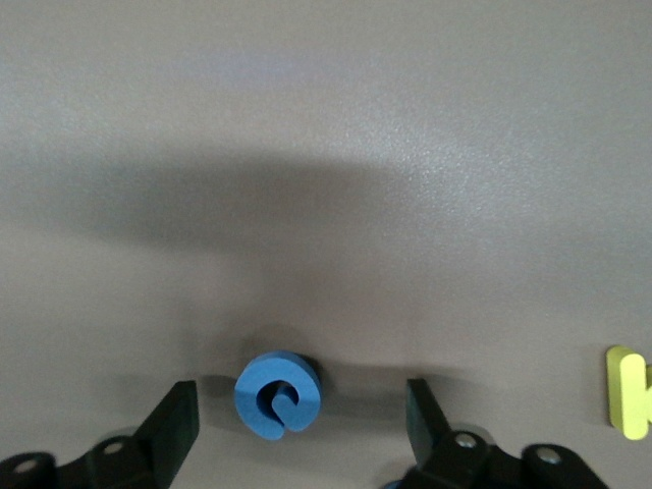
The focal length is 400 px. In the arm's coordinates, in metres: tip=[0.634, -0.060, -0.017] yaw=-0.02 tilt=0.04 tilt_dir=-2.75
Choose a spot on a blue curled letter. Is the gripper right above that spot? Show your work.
Blue curled letter: pixel (277, 393)
Spot straight below the gripper: (302, 389)
Gap right in the image ≈ -0.007 m
Gap up in the image ≈ 0.008 m
Image right, in the arm's axes = (cos(yaw), sin(yaw)) = (cos(-0.02), sin(-0.02)) = (1.000, -0.020)
Image up, in the arm's axes = (-sin(yaw), cos(yaw)) = (0.020, 1.000)
Move = gap right × image right + gap up × image up = -0.007 × (1.000, -0.020) + 0.008 × (0.020, 1.000) = (-0.007, 0.008) m
Goal = tip + move = (0.634, -0.060) + (-0.007, 0.008) = (0.627, -0.052) m
Length of the move = √((-0.007)² + 0.008²) = 0.011 m
Lined up (within 0.02 m)? 0.011 < 0.02, so yes
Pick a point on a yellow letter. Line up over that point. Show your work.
Yellow letter: pixel (629, 391)
Spot straight below the gripper: (302, 389)
Gap right in the image ≈ 0.121 m
Gap up in the image ≈ 0.008 m
Image right, in the arm's axes = (cos(yaw), sin(yaw)) = (cos(-0.02), sin(-0.02)) = (1.000, -0.020)
Image up, in the arm's axes = (-sin(yaw), cos(yaw)) = (0.020, 1.000)
Move = gap right × image right + gap up × image up = 0.121 × (1.000, -0.020) + 0.008 × (0.020, 1.000) = (0.121, 0.006) m
Goal = tip + move = (0.634, -0.060) + (0.121, 0.006) = (0.755, -0.054) m
Length of the move = √(0.121² + 0.006²) = 0.121 m
Lined up before the move (within 0.02 m)? 0.121 ≥ 0.02, so no
